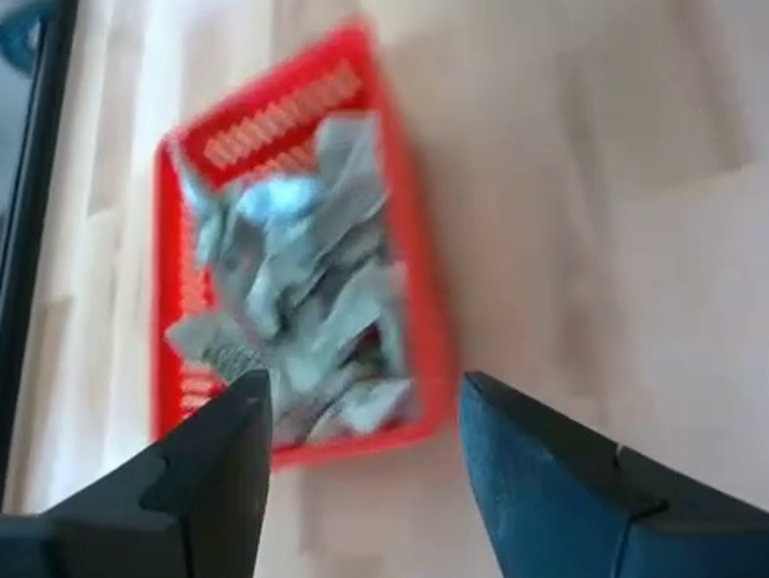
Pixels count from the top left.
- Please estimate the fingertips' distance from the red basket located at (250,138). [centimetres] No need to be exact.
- 17 centimeters.
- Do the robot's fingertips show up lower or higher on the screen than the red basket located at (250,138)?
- Lower.
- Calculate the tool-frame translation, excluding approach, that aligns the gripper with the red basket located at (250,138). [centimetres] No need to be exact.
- Left by 4 centimeters and up by 3 centimeters.
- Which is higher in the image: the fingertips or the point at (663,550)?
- The fingertips.
